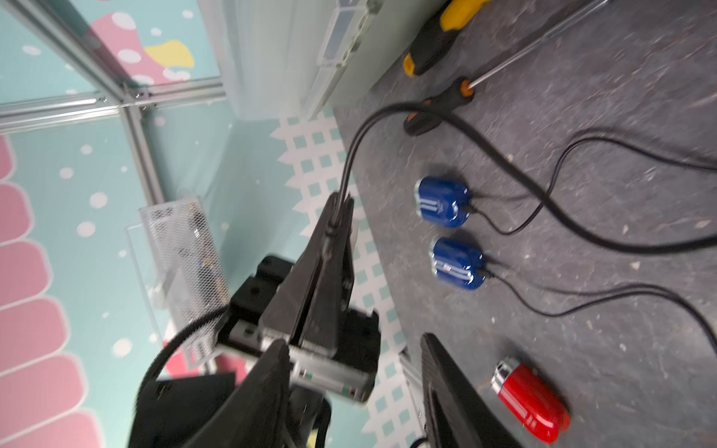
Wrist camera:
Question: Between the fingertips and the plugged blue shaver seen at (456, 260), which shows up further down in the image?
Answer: the fingertips

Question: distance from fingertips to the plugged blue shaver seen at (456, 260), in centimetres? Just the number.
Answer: 23.8

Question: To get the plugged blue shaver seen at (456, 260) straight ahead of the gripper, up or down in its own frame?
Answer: down

